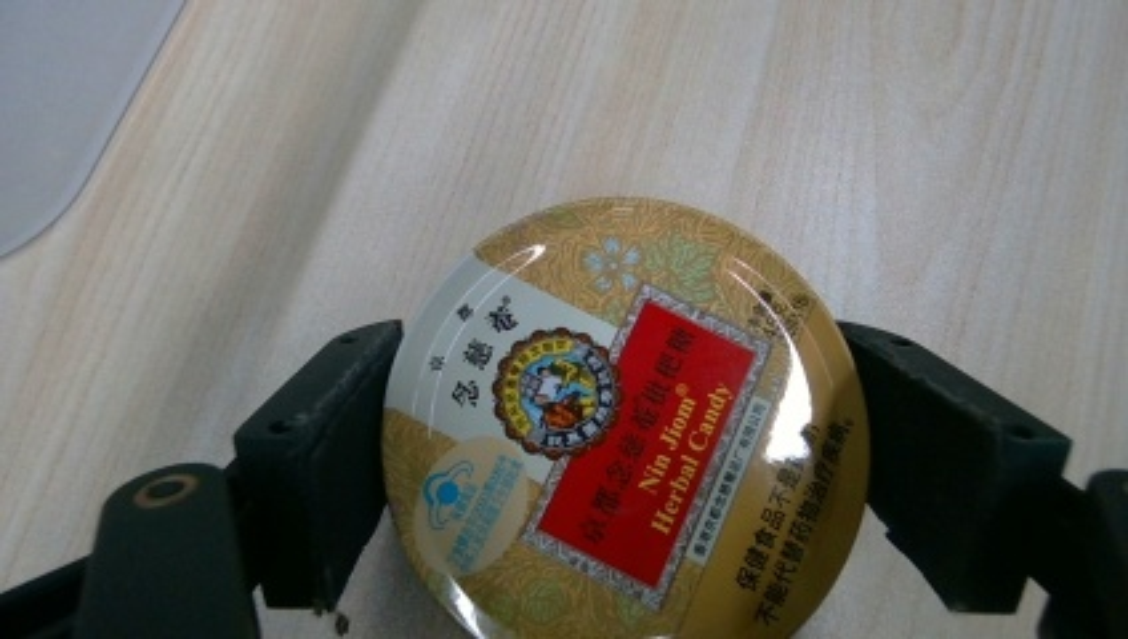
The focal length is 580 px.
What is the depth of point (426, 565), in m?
0.073
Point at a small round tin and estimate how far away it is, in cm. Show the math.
Pixel: (629, 432)
Opposite edges: (387, 416), (863, 416)
Apparent size = 863 - 387 = 476 px
True size ≈ 6.3 cm
Distance = focal length · true size / apparent size = 580 · 6.3 / 476 = 7.7 cm
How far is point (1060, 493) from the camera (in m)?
0.063
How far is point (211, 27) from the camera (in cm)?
12.0
